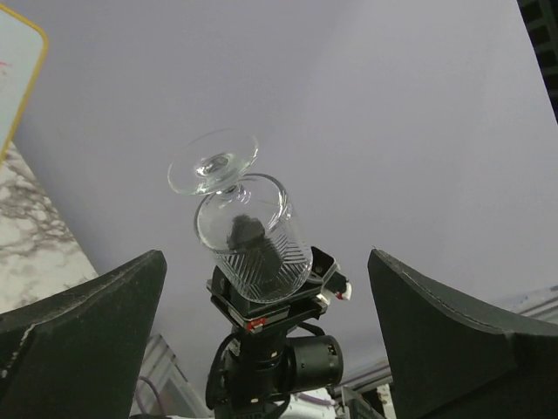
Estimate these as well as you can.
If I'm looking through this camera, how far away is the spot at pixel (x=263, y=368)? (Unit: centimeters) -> Around 33.9 cm.
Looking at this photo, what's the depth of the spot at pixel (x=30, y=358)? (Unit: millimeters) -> It's 69 mm away.
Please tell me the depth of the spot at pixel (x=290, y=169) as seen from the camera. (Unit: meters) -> Estimated at 0.677 m.
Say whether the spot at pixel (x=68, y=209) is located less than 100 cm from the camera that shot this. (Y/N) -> Y.
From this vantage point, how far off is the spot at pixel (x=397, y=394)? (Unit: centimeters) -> The depth is 11.4 cm.
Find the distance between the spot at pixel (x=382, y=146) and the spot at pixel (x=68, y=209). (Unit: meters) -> approx 0.671 m
